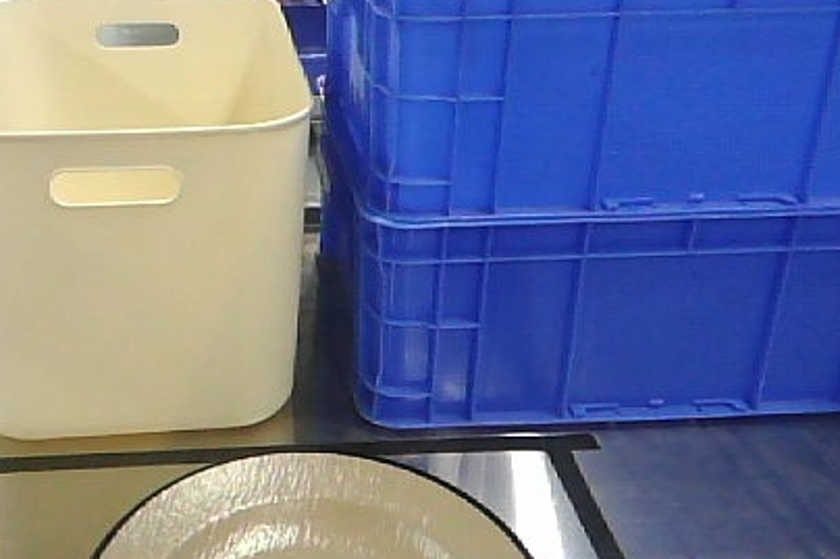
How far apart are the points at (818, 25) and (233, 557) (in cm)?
46.7
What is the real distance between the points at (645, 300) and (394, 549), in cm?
27.2
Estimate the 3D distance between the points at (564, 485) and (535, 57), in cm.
27.9
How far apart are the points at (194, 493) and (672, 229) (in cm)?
35.8
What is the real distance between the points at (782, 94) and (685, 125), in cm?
6.2
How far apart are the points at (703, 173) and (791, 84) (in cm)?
7.4
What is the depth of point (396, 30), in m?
0.607
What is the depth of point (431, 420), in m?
0.713
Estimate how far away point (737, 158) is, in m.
0.658
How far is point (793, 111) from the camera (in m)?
0.644
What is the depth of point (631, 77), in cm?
62.7
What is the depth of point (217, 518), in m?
0.549
